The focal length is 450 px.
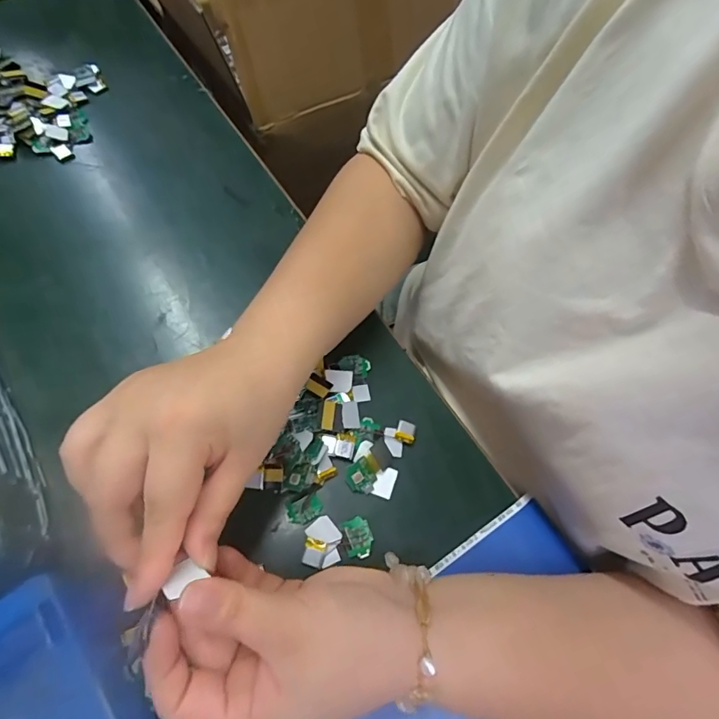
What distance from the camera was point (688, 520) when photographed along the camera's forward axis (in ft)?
0.65

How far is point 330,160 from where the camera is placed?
592mm

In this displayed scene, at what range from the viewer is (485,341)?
0.27 m

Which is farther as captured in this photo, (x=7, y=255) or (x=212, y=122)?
(x=212, y=122)

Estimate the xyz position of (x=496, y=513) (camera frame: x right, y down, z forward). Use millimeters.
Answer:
(98, 111, 324)

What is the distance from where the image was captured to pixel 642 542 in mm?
225

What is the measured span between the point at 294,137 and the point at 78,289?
1.052ft

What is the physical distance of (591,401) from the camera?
0.21 metres

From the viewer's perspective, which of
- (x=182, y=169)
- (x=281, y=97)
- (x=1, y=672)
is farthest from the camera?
(x=281, y=97)

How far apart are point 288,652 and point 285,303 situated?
0.19m

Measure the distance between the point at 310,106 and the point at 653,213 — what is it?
46.6 centimetres

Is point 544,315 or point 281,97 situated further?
point 281,97

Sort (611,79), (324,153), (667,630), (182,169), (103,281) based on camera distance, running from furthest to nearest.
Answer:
1. (324,153)
2. (182,169)
3. (103,281)
4. (667,630)
5. (611,79)

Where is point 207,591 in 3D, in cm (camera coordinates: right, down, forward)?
(-6.5, 10.0, 19.4)

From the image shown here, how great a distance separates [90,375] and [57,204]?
18.6 centimetres

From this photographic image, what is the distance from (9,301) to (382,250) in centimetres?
30.6

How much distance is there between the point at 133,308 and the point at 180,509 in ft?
0.76

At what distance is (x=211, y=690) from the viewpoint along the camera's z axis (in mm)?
200

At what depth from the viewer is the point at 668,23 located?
18.5 cm

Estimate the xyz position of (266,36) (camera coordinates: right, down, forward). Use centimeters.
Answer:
(-9.9, -34.3, 48.0)

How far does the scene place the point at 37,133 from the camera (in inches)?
17.63

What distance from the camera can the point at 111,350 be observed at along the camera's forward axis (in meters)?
0.35
